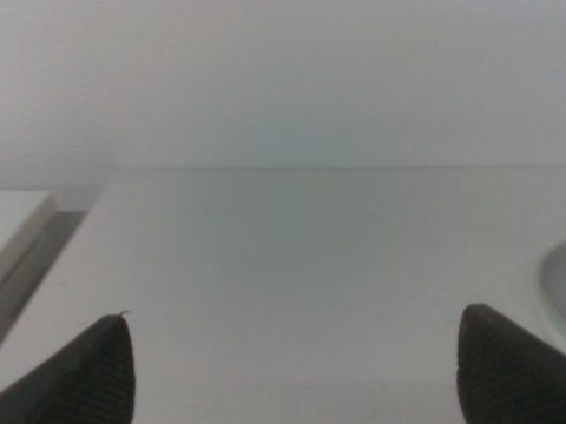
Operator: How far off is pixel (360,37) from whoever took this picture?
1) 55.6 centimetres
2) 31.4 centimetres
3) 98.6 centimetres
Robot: 1
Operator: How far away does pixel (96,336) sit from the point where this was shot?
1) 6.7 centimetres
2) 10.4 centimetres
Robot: 2
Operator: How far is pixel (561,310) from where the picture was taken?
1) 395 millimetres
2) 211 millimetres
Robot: 1
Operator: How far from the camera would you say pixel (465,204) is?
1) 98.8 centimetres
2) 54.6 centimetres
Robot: 2
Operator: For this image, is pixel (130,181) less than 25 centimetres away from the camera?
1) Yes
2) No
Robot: 2
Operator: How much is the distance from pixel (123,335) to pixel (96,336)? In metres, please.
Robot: 0.009 metres.
